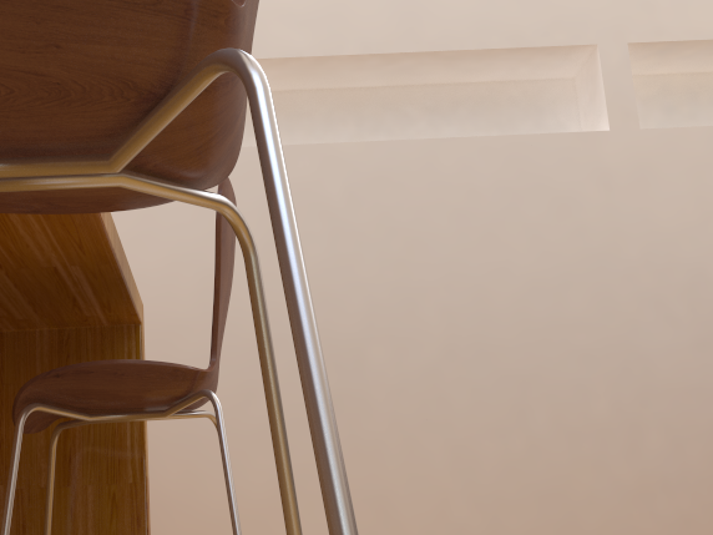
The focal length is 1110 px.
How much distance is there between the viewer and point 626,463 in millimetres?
2887

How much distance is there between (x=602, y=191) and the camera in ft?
10.1

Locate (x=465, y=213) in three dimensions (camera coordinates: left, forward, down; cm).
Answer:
(-29, 302, -14)

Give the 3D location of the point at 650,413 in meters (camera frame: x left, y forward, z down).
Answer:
(-0.76, 2.93, 0.38)

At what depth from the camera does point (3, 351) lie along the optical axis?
2.04 meters

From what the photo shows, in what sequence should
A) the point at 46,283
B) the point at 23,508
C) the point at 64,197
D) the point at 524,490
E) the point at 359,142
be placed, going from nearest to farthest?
the point at 64,197 → the point at 46,283 → the point at 23,508 → the point at 524,490 → the point at 359,142

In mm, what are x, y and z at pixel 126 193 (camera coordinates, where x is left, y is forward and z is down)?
(162, 768, -52)

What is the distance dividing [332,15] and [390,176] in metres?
0.50

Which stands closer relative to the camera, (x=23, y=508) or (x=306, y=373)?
(x=306, y=373)

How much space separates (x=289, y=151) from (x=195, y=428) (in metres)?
0.79

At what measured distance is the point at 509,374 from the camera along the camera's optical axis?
292 cm

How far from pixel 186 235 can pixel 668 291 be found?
1.29 metres

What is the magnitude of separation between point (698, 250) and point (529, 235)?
46cm

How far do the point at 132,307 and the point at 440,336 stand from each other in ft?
3.80

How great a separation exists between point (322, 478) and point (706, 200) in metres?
2.82

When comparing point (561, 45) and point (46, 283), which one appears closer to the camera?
point (46, 283)

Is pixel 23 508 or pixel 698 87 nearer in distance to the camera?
pixel 23 508

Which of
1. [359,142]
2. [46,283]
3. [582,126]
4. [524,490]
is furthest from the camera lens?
[582,126]

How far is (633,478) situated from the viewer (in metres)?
2.88

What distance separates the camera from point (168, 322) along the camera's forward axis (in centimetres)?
286

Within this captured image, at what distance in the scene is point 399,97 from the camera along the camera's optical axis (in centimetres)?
333

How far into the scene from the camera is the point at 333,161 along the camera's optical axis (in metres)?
3.02

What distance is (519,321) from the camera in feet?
9.71
